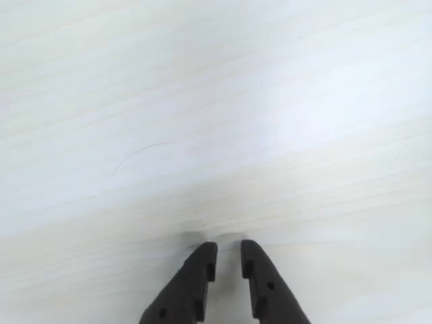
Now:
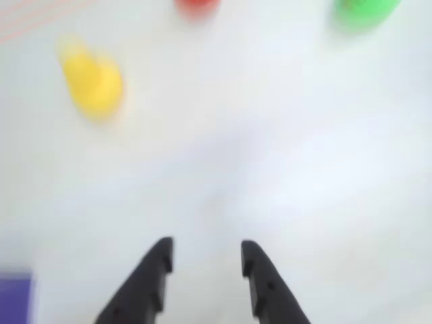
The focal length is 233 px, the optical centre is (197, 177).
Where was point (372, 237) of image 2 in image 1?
out of view
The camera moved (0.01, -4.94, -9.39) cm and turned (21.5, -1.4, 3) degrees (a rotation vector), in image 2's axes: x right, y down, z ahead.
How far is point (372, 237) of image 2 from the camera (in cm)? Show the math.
In image 1: out of view, so can't triangulate
Depth by eye ≈ 19.1 cm
